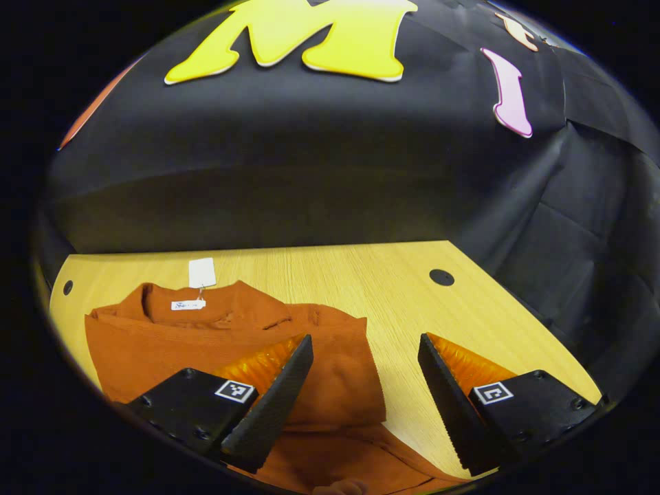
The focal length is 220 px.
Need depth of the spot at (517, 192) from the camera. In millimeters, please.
about 420 mm
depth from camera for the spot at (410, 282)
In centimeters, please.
about 36.7 cm
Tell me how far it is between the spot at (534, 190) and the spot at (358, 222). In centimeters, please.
about 56.9 cm
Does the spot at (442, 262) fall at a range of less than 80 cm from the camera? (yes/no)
yes
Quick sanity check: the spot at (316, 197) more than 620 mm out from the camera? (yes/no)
no
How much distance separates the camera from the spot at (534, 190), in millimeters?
about 425 mm
